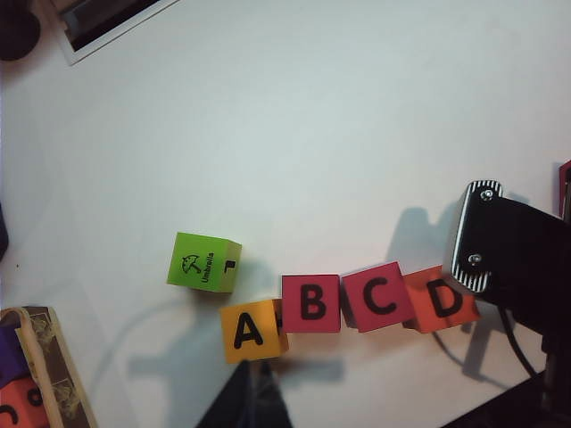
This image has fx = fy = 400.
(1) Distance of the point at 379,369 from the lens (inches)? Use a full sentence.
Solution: The point at 379,369 is at a depth of 15.3 in.
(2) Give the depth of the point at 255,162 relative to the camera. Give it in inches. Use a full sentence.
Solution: The distance from the camera to the point at 255,162 is 17.6 in.
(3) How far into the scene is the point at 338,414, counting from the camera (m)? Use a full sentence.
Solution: The point at 338,414 appears at a camera distance of 0.386 m.
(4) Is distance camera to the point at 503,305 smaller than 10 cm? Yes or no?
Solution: No.
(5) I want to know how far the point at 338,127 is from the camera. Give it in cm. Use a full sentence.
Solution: From the lens, the point at 338,127 is about 44.0 cm away.
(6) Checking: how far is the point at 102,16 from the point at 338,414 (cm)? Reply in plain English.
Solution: Straight-line distance, the point at 102,16 to the point at 338,414: 53.9 cm.
